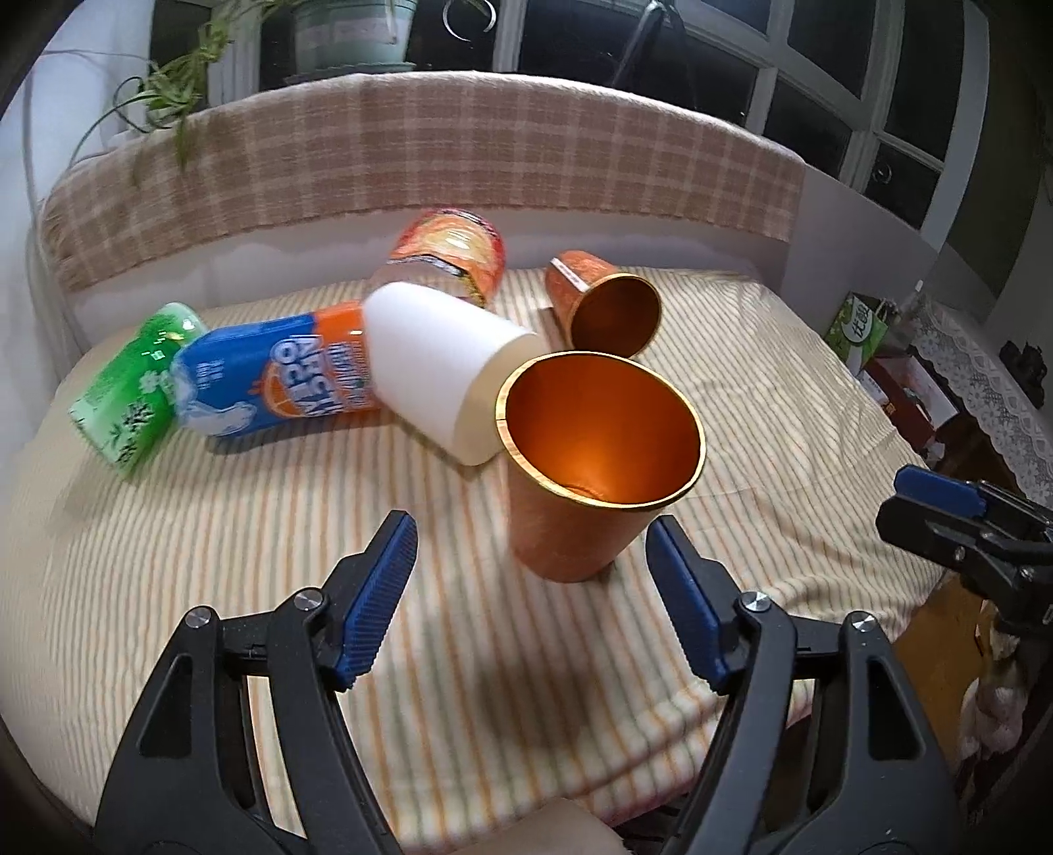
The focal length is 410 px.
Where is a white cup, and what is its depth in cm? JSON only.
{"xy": [441, 368], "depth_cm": 17.5}
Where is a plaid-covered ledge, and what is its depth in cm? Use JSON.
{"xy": [421, 158], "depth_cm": 29.1}
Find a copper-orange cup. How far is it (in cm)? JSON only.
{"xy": [592, 460], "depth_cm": 18.4}
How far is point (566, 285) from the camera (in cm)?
27.3
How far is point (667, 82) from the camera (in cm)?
34.0
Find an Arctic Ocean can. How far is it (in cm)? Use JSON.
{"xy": [276, 375], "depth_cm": 18.0}
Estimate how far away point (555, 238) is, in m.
0.387
